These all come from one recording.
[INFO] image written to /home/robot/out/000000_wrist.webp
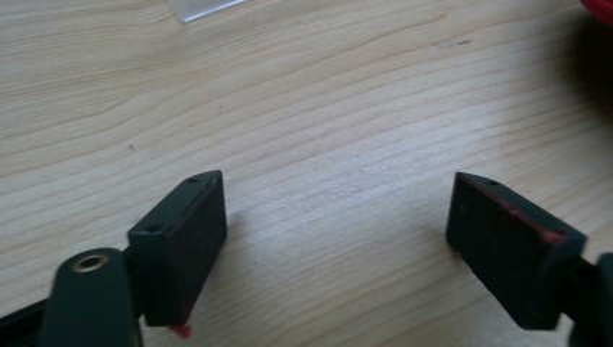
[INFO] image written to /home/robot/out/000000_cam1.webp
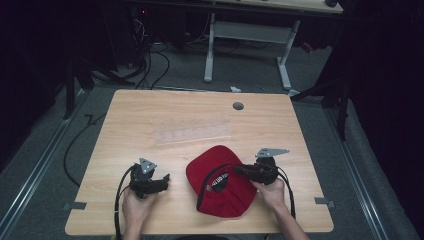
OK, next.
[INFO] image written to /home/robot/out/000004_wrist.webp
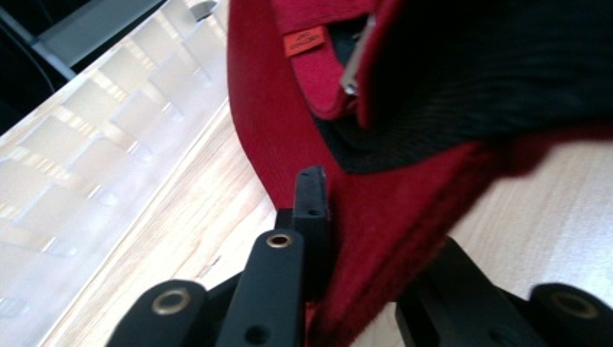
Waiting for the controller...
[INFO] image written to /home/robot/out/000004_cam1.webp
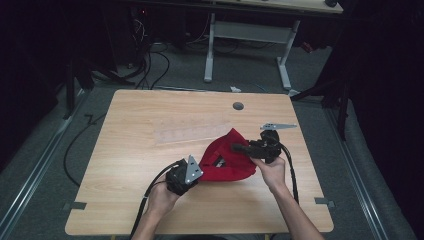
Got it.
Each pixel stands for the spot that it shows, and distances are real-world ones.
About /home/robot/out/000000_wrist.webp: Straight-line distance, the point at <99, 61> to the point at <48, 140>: 45 mm.
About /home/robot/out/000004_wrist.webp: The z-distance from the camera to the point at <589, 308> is 54 mm.
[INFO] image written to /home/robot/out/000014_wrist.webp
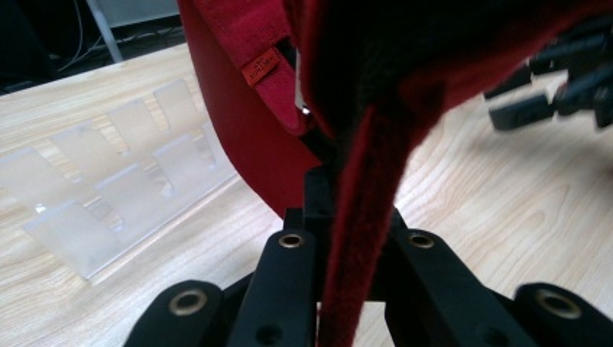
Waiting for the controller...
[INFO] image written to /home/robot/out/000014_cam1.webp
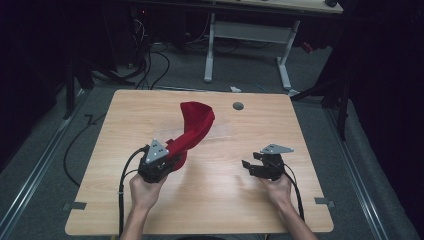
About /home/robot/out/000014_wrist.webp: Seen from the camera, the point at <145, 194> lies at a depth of 213 mm.
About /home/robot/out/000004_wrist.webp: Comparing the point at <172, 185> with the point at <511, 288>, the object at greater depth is the point at <172, 185>.
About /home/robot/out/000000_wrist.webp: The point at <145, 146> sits 120 mm from the camera.
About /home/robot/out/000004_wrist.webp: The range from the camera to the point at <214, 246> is 207 mm.
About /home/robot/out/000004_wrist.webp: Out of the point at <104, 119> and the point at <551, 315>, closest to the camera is the point at <551, 315>.
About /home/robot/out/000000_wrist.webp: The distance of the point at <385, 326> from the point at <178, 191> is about 69 mm.
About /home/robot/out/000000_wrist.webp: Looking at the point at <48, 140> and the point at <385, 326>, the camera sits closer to the point at <385, 326>.
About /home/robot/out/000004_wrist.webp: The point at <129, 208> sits 226 mm from the camera.
